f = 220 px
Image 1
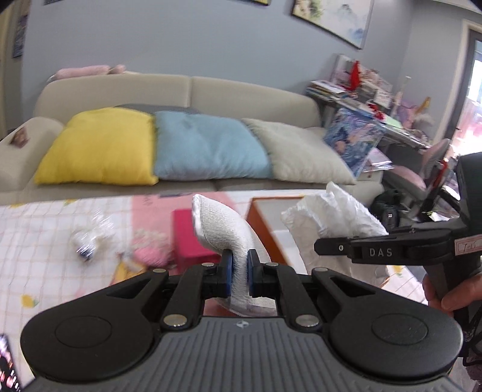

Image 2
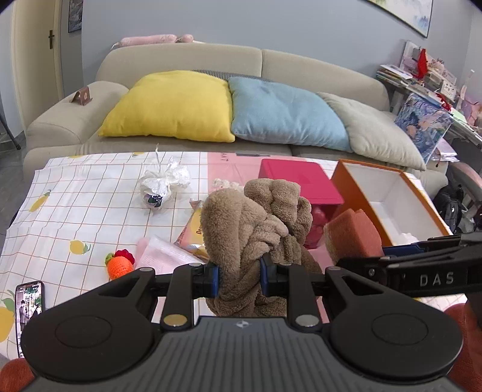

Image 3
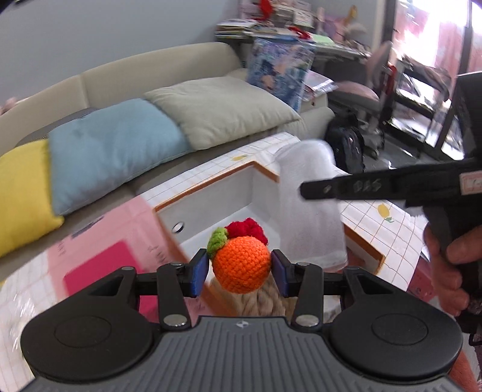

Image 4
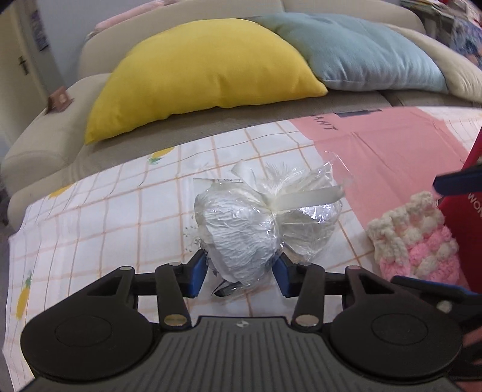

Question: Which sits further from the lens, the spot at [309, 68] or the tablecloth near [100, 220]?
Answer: The spot at [309, 68].

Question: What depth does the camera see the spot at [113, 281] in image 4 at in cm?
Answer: 8.0 centimetres.

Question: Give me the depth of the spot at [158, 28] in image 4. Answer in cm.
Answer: 71.4 centimetres.

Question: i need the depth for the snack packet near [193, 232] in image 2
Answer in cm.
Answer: 36.2 centimetres.

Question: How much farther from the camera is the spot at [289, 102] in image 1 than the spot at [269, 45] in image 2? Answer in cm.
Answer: 25.9 centimetres.

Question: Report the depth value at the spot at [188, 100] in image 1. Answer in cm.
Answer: 119.7 centimetres.

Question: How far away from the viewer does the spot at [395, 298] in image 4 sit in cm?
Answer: 6.0 centimetres.

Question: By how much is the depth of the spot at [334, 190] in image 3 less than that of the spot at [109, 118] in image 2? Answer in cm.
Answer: 47.3 centimetres.

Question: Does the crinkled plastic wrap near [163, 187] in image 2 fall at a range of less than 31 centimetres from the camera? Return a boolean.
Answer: False

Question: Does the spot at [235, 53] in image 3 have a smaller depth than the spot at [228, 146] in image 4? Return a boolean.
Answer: False

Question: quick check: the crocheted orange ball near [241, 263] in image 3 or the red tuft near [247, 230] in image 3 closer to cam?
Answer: The crocheted orange ball.

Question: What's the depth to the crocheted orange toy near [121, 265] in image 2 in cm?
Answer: 29.1 centimetres.

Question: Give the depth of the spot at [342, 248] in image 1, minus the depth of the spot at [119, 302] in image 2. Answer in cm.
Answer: 13.4 centimetres.

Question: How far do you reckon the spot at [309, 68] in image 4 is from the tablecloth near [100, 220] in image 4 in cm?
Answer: 39.5 centimetres.

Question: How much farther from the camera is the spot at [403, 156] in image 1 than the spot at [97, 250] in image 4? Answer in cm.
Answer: 157.6 centimetres.

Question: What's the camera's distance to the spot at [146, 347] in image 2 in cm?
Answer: 4.5 centimetres.

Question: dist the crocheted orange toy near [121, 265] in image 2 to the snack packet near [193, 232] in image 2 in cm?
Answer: 13.1 centimetres.

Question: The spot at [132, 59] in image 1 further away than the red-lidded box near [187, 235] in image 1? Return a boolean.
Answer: True

